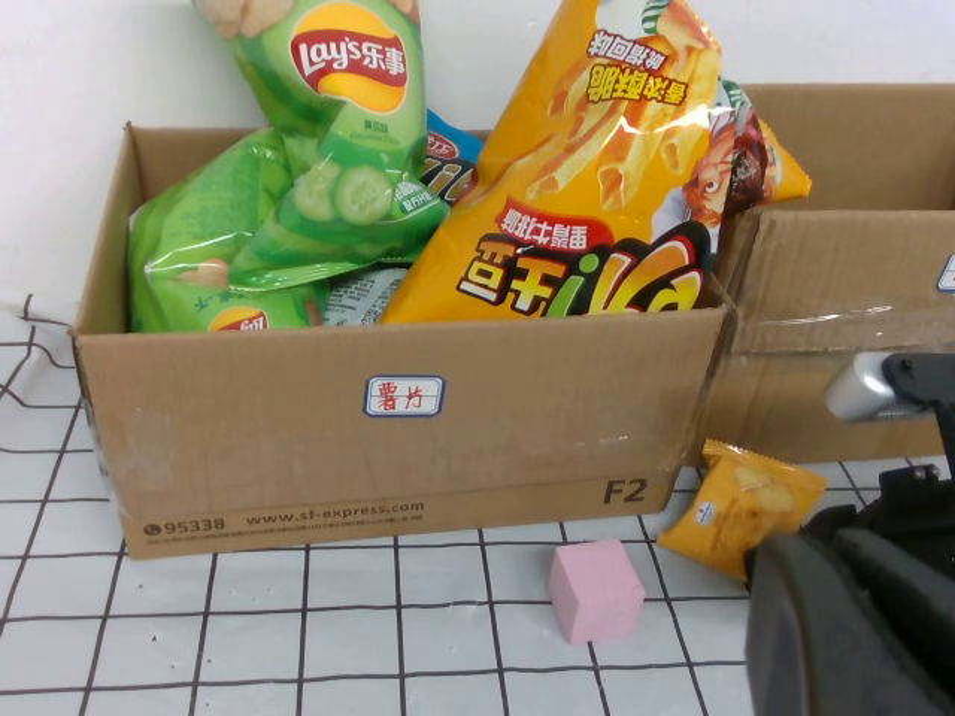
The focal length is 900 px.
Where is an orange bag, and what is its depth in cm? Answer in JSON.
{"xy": [591, 212], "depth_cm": 45.4}
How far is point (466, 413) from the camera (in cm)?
48.4
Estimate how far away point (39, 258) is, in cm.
63.4
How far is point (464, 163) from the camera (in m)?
0.56
